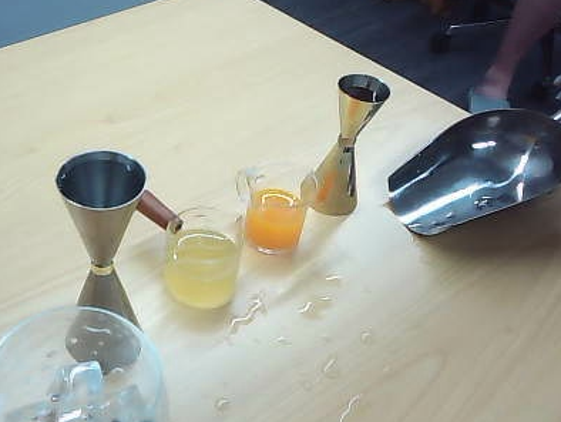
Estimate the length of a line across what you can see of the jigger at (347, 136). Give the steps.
True span ≈ 13.1 cm
Edge pixels: (323, 213), (368, 76)
Span in pixels = √((368 - 323)² + (213 - 76)²) = 144 px
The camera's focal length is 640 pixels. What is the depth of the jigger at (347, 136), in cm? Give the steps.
Depth = focal length × true span / span in pixels = 640 × 13.1 / 144 = 58.2 cm
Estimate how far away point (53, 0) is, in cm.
212.3
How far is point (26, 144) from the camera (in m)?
0.65
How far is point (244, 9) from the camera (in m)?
0.90
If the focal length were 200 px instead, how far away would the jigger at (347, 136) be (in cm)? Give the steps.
Depth = focal length × true span / span in pixels = 200 × 13.1 / 144 = 18.2 cm
